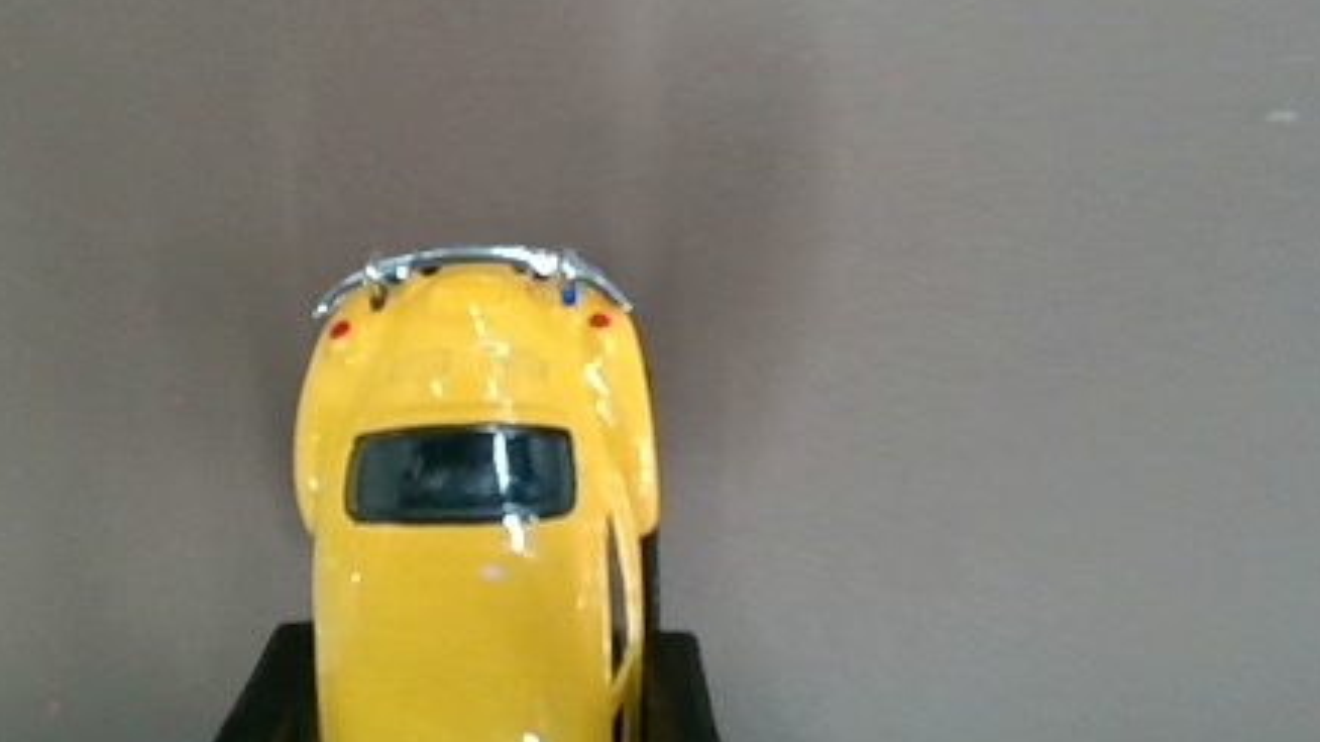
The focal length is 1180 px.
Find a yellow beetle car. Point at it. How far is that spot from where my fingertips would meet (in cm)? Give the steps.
Where the fingertips would meet: pixel (493, 698), depth ≈ 16.4 cm
Yellow beetle car: pixel (473, 425), depth ≈ 13.7 cm
Ahead = object depth - fingertip depth = 13.7 - 16.4 = -2.7 cm
Right of the fingertips ≈ 0.0 cm
Down from the fingertips ≈ -4.2 cm
Distance = √(ahead² + right² + down²) = √((-2.7)² + 0.0² + (-4.2)²) = 5.0 cm
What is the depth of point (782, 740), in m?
0.190
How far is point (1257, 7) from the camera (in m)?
0.168
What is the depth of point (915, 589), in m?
0.185
